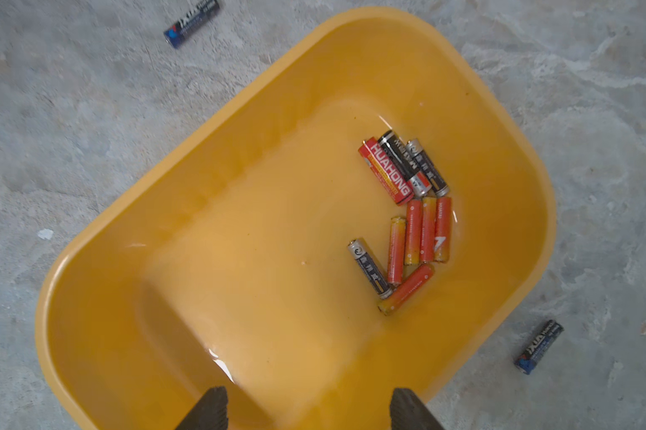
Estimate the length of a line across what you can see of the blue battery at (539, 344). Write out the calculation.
True size ≈ 4.3 cm
Opposite edges: (520, 370), (556, 322)
Apparent size = √((556 − 520)² + (370 − 322)²) = 60 px
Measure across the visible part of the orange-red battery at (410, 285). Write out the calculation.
True size ≈ 4.6 cm
Opposite edges: (381, 311), (431, 267)
Apparent size = √((431 − 381)² + (311 − 267)²) = 67 px
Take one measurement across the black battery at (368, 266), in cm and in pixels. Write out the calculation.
True size ≈ 4.4 cm
Opposite edges: (352, 240), (388, 296)
Apparent size = √((388 − 352)² + (296 − 240)²) = 67 px
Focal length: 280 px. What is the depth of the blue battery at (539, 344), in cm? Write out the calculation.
Distance from the camera = focal length × true size / apparent size = 280 × 4.3 / 60 = 20.1 cm
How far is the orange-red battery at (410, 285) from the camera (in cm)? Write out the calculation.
Distance from the camera = focal length × true size / apparent size = 280 × 4.6 / 67 = 19.2 cm
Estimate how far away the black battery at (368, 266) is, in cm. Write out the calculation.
Distance from the camera = focal length × true size / apparent size = 280 × 4.4 / 67 = 18.4 cm
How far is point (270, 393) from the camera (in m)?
0.196
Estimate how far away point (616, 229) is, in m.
0.226
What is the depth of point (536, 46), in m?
0.228
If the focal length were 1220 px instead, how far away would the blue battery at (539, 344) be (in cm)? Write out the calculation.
Distance from the camera = focal length × true size / apparent size = 1220 × 4.3 / 60 = 87.4 cm
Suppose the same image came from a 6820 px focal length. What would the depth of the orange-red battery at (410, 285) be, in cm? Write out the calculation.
Distance from the camera = focal length × true size / apparent size = 6820 × 4.6 / 67 = 468.2 cm
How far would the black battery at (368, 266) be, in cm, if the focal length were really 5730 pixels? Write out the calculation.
Distance from the camera = focal length × true size / apparent size = 5730 × 4.4 / 67 = 376.3 cm
